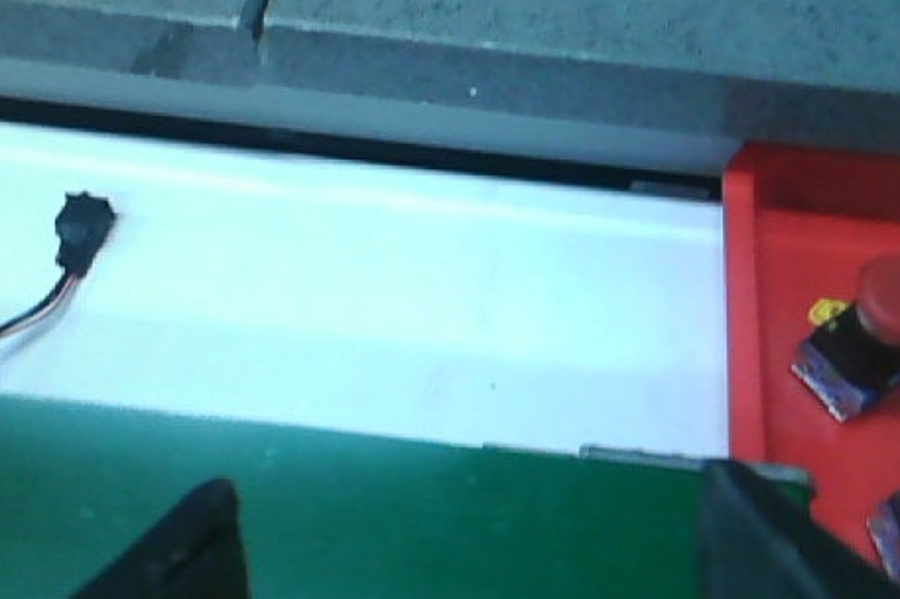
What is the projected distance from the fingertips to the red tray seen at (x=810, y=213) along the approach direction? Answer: 35.2cm.
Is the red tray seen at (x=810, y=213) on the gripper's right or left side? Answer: Right.
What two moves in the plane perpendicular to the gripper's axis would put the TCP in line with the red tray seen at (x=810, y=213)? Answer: 16.2cm right / 6.4cm down.
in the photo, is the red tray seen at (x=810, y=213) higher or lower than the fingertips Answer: Higher.
